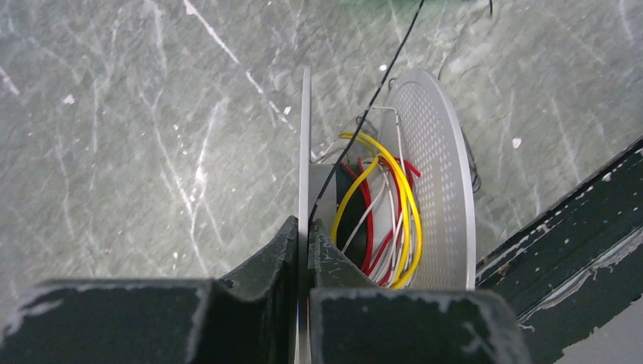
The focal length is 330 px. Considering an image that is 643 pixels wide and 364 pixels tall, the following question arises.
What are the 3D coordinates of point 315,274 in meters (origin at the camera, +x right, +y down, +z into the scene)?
(-0.001, 0.023, 0.083)

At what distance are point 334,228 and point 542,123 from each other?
0.284m

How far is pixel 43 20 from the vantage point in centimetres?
38.3

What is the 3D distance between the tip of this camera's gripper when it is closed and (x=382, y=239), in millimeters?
53

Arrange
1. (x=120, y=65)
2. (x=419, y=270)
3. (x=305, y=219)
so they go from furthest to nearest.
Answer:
(x=120, y=65)
(x=419, y=270)
(x=305, y=219)

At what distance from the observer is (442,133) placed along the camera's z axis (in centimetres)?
15.2

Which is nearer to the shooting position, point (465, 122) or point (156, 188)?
point (465, 122)

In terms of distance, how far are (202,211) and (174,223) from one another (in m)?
0.036

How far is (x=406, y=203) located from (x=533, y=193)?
9.35 inches

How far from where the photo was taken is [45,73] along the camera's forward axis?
0.383 meters

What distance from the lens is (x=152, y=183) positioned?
37.2 cm

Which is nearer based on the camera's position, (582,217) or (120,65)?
(582,217)

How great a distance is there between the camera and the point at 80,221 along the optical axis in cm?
37.9

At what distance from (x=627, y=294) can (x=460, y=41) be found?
30.7 cm

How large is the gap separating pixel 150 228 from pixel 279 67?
0.234 m

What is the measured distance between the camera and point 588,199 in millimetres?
332

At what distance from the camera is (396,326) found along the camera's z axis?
0.032 m

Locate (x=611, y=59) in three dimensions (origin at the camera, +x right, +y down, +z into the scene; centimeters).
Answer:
(29.8, -12.7, 33.1)

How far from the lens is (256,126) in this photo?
1.187 ft

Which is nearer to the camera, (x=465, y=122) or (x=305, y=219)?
(x=305, y=219)

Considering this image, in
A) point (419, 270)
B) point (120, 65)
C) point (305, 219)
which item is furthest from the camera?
point (120, 65)

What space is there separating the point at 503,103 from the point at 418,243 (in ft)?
0.821

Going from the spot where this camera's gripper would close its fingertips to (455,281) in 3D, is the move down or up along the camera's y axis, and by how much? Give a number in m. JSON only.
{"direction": "down", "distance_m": 0.022}

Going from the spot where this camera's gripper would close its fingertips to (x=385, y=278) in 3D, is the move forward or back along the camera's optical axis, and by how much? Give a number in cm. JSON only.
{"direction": "forward", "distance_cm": 3.5}

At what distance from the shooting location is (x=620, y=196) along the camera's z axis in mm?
330

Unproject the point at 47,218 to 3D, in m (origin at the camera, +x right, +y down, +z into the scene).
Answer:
(-0.323, 0.040, 0.382)

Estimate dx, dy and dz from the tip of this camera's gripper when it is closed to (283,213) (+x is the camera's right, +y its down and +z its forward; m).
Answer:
(-0.034, 0.015, 0.210)
